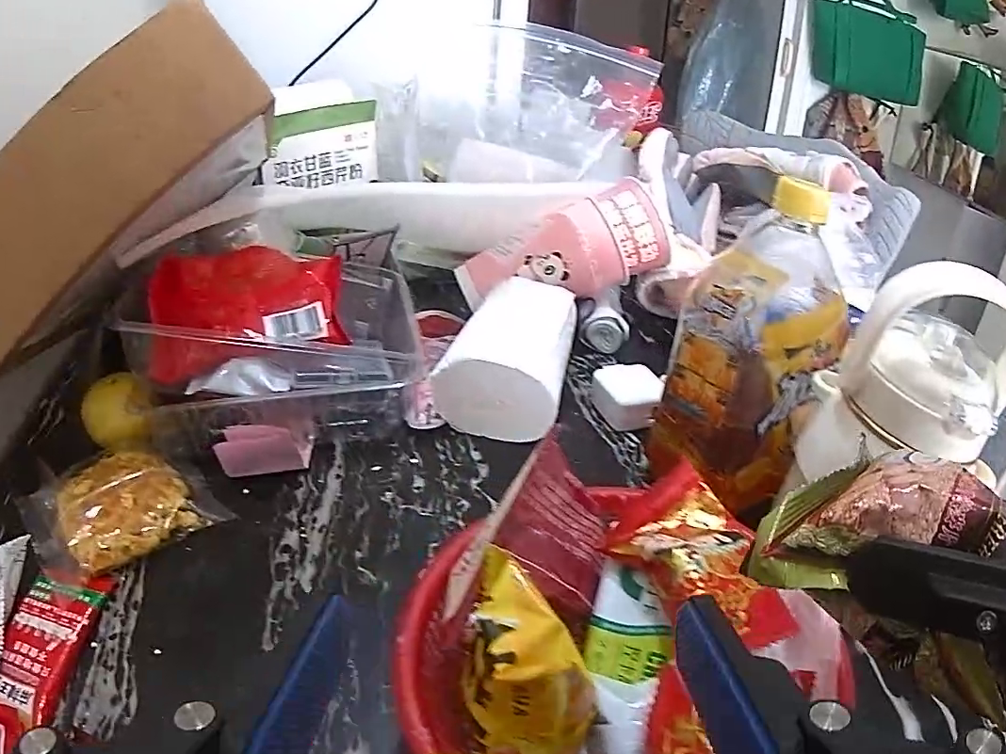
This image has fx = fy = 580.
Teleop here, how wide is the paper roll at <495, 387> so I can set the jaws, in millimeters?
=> The paper roll at <495, 387>: about 75 mm.
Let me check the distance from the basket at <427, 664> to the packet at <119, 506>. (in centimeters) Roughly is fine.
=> It's about 21 cm.
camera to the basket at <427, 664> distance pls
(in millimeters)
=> 195 mm or so.
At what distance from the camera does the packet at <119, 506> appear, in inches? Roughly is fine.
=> The depth is 11 in.
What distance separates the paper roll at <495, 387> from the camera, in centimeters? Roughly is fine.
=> 36 cm from the camera.
